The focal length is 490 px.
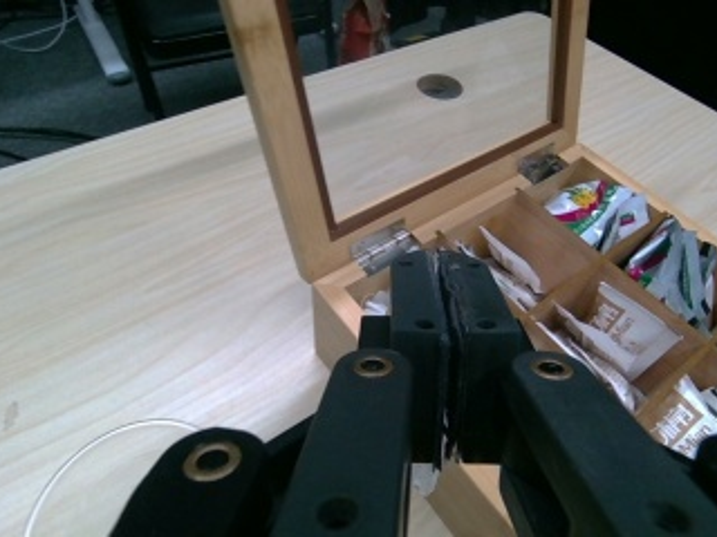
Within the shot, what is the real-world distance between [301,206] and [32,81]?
1.770 m

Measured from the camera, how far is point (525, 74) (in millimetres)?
304

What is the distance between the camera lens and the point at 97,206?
0.391 metres

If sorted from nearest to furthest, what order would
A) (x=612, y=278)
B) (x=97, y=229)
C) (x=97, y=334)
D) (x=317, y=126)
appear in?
(x=317, y=126) → (x=612, y=278) → (x=97, y=334) → (x=97, y=229)

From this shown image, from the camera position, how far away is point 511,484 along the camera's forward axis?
0.074 meters

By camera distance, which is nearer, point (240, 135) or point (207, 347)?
point (207, 347)

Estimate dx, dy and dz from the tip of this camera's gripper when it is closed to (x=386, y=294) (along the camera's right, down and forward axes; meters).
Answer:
(-0.002, 0.007, 0.161)

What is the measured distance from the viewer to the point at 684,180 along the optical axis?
0.437 m

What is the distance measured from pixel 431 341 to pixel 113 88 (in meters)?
1.789

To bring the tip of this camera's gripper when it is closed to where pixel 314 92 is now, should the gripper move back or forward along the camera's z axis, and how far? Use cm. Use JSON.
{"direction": "forward", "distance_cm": 11.2}

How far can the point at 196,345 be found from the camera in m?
0.317

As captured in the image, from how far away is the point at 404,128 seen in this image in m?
0.265

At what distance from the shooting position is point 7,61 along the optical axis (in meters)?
1.656

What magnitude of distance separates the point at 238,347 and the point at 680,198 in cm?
40.1

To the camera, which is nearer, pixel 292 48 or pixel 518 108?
pixel 292 48

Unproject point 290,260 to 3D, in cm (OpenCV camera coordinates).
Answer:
(-4.9, -0.6, 36.2)

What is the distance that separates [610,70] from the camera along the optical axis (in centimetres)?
55.9

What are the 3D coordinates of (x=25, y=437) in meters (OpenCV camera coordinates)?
(-0.182, 0.093, 0.280)

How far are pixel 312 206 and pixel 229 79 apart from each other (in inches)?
57.64

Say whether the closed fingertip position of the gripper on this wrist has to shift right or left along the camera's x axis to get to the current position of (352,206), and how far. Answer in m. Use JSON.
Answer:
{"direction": "left", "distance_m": 0.021}

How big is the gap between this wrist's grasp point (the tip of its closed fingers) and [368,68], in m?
0.166

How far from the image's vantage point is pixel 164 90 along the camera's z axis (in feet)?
4.903

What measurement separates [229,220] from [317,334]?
141mm

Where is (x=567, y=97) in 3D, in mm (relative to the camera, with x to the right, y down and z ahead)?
(143, -117, 321)

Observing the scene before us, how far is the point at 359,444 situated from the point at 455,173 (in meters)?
0.255

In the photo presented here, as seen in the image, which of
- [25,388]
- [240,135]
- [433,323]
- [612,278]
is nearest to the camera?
[433,323]

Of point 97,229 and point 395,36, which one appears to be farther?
point 97,229
